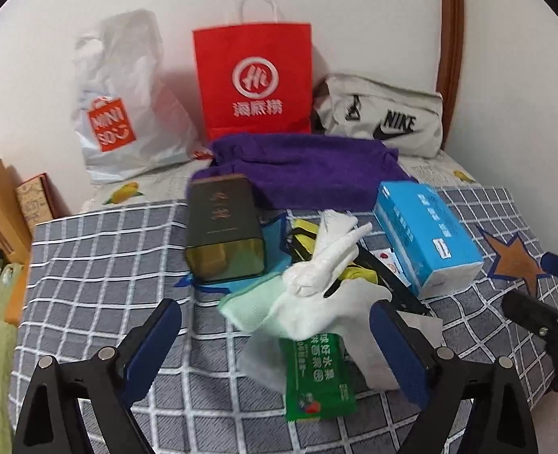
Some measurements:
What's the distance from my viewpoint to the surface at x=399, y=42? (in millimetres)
approximately 496 millimetres
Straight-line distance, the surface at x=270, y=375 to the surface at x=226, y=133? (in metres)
approximately 0.461 metres
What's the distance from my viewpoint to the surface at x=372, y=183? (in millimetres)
approximately 399 millimetres
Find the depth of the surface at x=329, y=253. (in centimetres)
approximately 18.3 centimetres
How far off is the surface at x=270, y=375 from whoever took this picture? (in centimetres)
approximately 18.4 centimetres
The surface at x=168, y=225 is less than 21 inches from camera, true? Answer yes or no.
yes
